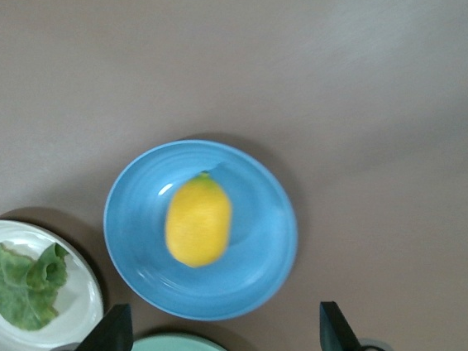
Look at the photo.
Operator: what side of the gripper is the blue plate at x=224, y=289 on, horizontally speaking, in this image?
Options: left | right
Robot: left
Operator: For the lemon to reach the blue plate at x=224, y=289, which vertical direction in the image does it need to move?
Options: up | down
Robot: down
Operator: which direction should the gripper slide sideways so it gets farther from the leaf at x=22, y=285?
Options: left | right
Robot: right
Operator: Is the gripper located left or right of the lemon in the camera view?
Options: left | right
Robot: right
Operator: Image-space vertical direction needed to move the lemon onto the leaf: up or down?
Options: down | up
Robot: down
